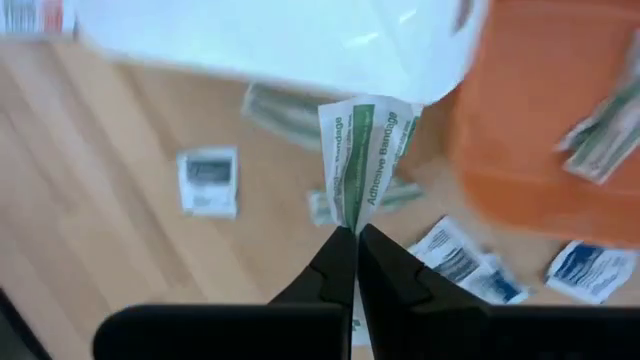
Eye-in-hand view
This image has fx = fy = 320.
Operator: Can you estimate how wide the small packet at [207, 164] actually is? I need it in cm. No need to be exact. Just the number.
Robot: 5
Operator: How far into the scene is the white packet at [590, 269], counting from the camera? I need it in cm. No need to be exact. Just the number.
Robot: 23
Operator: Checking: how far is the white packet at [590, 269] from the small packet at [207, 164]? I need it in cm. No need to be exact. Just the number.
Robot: 30
